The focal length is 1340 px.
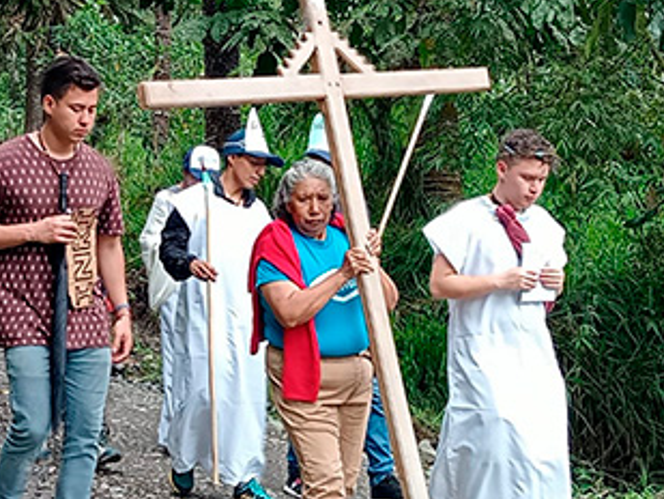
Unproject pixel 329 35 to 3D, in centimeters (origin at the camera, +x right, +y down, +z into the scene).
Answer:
(-1, -74, 465)

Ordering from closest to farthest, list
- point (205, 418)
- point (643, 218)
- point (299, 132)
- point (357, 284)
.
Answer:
point (357, 284)
point (205, 418)
point (643, 218)
point (299, 132)

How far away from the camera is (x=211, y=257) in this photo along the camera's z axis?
6578 mm

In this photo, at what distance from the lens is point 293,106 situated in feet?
36.6

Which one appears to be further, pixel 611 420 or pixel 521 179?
pixel 611 420

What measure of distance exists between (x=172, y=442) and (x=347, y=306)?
2.01m

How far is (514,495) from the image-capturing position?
5.30 m

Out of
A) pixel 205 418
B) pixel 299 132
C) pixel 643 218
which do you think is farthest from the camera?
pixel 299 132

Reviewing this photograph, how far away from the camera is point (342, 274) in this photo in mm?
4572

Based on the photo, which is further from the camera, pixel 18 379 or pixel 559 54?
pixel 559 54

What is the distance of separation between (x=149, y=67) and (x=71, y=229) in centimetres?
1002

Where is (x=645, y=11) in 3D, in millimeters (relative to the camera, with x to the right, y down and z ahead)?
(1504, -1145, 6591)

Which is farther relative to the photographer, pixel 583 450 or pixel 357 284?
pixel 583 450

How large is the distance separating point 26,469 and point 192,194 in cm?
210

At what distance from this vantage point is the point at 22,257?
4.84 metres

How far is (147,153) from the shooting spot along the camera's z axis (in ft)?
44.4

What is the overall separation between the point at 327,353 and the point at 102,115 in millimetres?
9563

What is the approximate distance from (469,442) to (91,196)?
1.79m

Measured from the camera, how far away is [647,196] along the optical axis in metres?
8.35

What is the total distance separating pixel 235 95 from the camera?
4322 mm

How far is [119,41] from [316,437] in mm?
10201

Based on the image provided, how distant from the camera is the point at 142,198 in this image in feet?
41.2

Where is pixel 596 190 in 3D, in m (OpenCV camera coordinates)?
(1.64, -0.37, 8.54)
